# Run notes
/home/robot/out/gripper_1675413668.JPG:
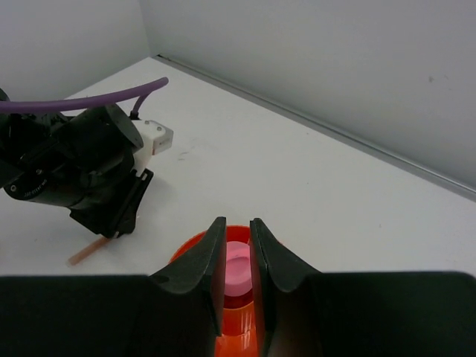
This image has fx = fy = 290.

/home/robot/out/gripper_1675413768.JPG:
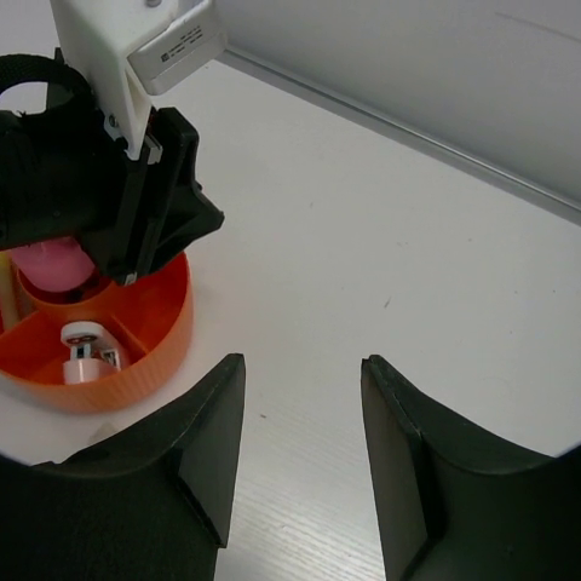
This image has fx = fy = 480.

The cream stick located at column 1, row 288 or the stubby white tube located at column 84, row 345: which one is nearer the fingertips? the stubby white tube
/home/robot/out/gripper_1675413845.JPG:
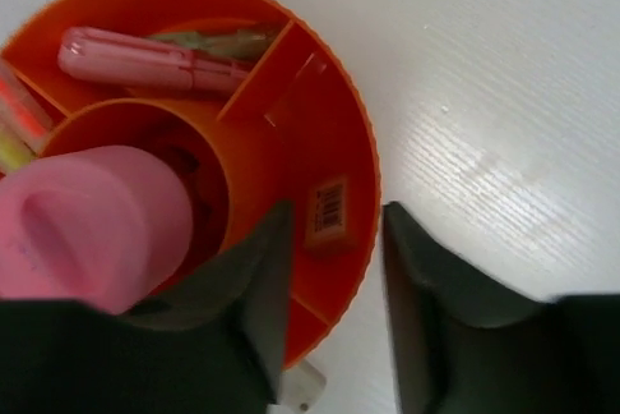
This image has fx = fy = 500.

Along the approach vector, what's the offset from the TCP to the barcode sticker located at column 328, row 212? 2.2 centimetres
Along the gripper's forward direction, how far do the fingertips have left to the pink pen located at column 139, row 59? 6.4 centimetres
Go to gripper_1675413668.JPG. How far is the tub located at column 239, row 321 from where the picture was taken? 28.9 centimetres
